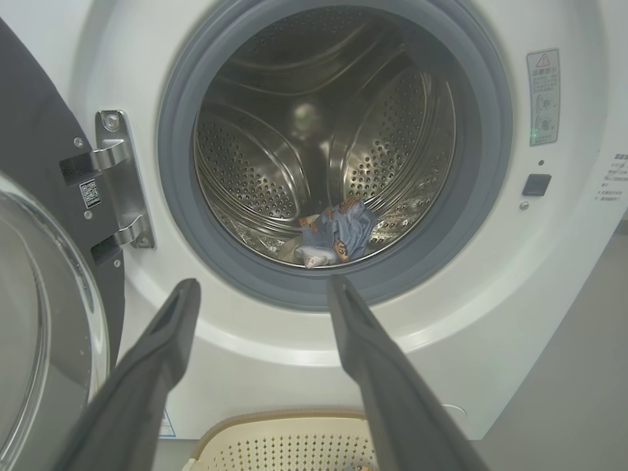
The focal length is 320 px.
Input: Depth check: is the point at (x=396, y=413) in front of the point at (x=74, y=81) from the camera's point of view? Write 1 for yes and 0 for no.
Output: 1
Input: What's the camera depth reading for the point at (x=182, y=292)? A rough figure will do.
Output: 9 centimeters
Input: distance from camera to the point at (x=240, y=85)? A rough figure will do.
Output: 57 centimeters
